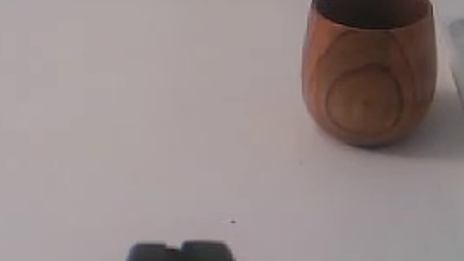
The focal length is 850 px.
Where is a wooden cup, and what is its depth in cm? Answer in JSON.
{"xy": [368, 54], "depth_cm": 45.1}
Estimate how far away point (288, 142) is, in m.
0.486
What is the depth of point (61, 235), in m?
0.421
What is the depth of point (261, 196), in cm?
44.2
